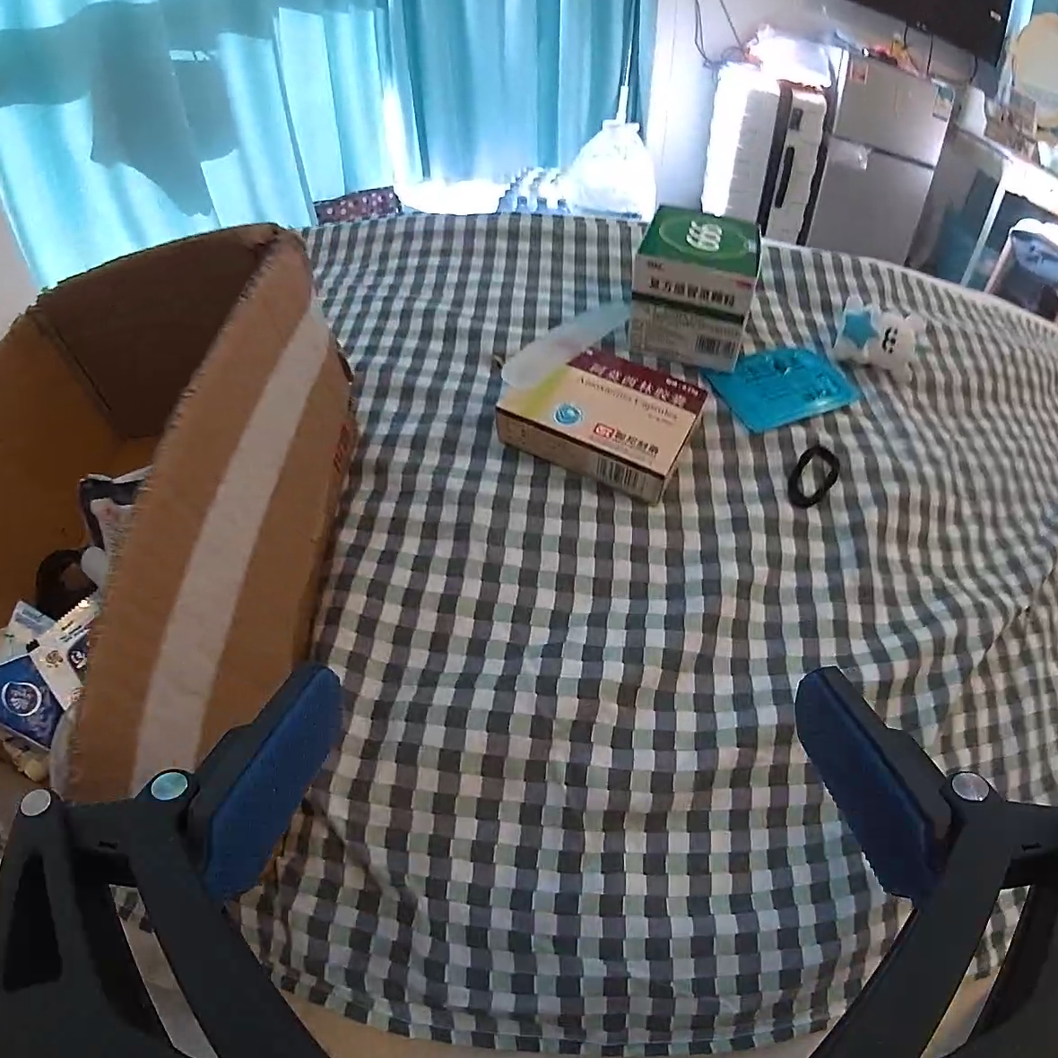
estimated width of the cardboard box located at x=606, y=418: 4 inches.
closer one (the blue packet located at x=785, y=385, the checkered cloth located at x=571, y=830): The checkered cloth.
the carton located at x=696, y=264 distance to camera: 12 inches.
